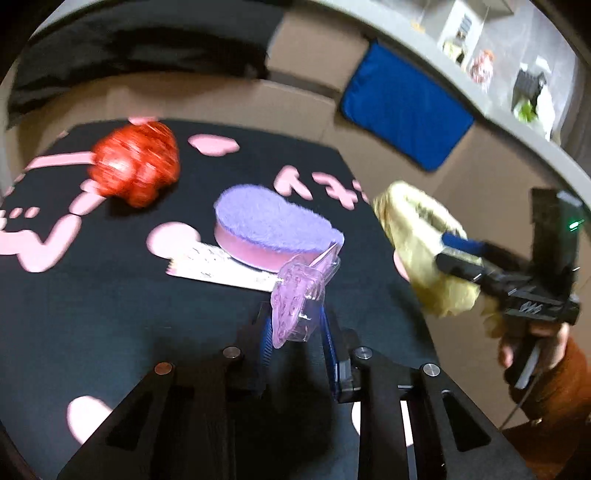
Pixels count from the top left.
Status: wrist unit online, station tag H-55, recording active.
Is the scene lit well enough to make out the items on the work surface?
Yes, the lighting is good enough to see the items on the surface clearly.
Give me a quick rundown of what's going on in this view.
A black gripper is holding a small clear plastic container over a dark surface with pink shapes on it. Various items lie on the surface around it. At the right, a person's hand is holding another black gripper device near a yellow item.
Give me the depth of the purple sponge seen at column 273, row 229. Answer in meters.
The purple sponge seen at column 273, row 229 lies at roughly 0.180 metres from the camera.
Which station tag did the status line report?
The station tag reported is H-55.
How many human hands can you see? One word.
One
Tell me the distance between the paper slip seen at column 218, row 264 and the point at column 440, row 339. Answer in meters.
Between the paper slip seen at column 218, row 264 and the point at column 440, row 339, the distance is 0.637 metres.
